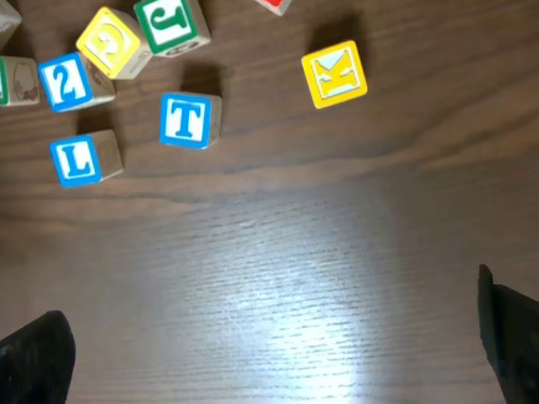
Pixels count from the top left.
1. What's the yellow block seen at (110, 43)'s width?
Looks like 1.2 inches.
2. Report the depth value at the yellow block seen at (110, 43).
9.3 inches, roughly.
